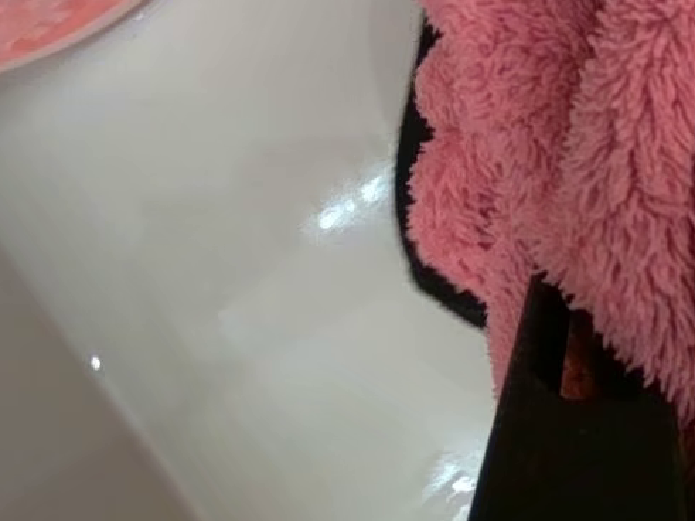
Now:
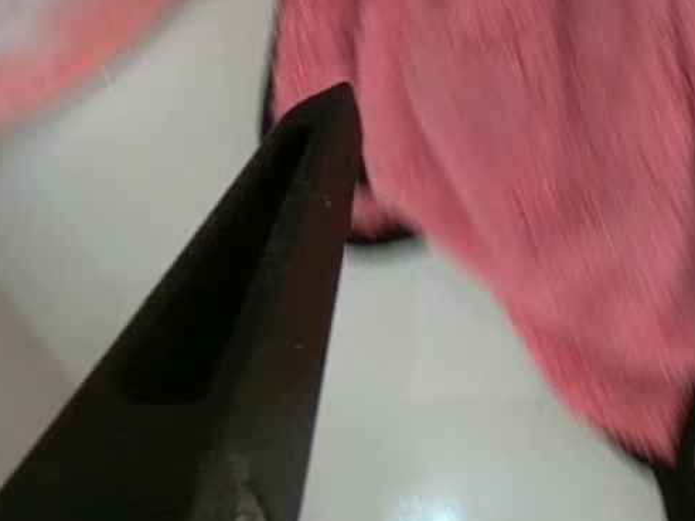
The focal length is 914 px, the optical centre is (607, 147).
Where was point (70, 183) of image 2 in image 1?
[84, 138]
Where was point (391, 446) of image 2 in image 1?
[436, 466]
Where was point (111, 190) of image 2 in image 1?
[129, 148]
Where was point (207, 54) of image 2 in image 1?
out of view
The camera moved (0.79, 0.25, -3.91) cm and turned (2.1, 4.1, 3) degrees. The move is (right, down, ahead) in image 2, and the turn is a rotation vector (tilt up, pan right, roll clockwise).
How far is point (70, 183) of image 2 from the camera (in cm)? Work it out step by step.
Match in image 1: (84, 138)
Lens distortion: small
Corrected for the turn = (84, 138) rotated by (-2.1, -4.1, -3) degrees = (-6, 202)
Disparity in x = -6 - 70 = -76 px
Pixels from centre = -6 - 607 = -613 px
Depth = (focal length * move right - pixels from centre * move ahead) / disparity = (914 * 0.79 - (-613) * (-3.91)) / (-76) = (722.06 - 2396.83) / (-76) = -1674.77 / (-76) = 22.0 cm
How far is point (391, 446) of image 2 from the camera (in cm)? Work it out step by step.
Match in image 1: (436, 466)
Lens distortion: small
Corrected for the turn = (436, 466) rotated by (-2.1, -4.1, -3) degrees = (383, 520)
Disparity in y = 520 - 446 = 74 px
Pixels from centre = 520 - 147 = 373 px
Depth = (focal length * move down - pixels from centre * move ahead) / disparity = (914 * 0.25 - 373 * (-3.91)) / 74 = (228.5 - (-1458.43)) / 74 = 1686.93 / 74 = 22.8 cm
